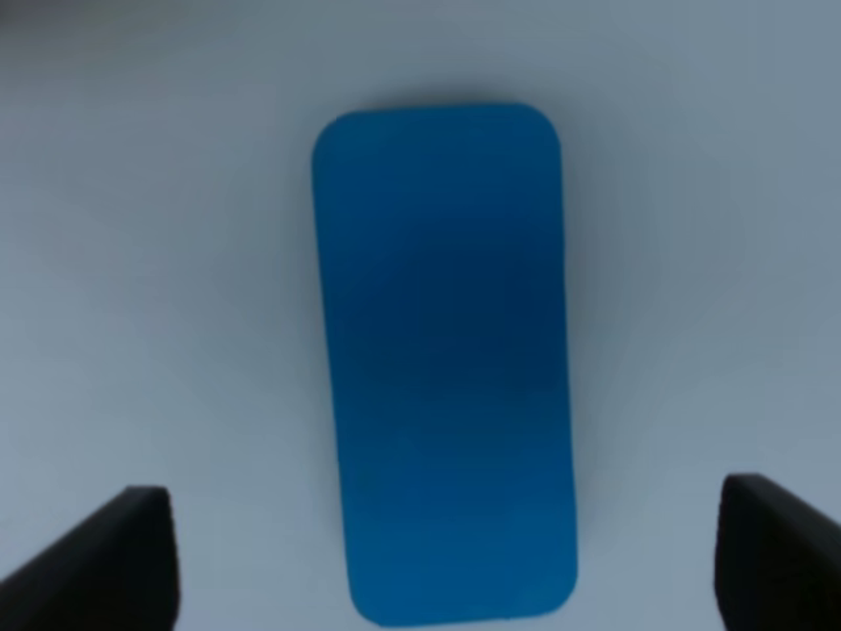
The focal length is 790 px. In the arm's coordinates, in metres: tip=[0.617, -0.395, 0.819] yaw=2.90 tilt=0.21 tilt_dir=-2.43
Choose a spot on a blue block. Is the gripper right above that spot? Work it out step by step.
Blue block: pixel (439, 220)
Going straight down, the gripper lands at: (407, 398)
Offset right in the image ≈ 0.008 m
Offset up in the image ≈ 0.040 m
Image right, in the arm's axes = (cos(yaw), sin(yaw)) = (cos(2.90), sin(2.90)) = (-0.971, 0.239)
Image up, in the arm's axes = (-sin(yaw), cos(yaw)) = (-0.239, -0.971)
Move = offset right × image right + offset up × image up = 0.008 × (-0.971, 0.239) + 0.040 × (-0.239, -0.971) = (-0.017, -0.037) m
New position = tip + move = (0.617, -0.395) + (-0.017, -0.037) = (0.600, -0.432) m
Length of the move = √((-0.017)² + (-0.037)²) = 0.041 m
Lined up (within 0.02 m)? 0.041 ≥ 0.02, so no
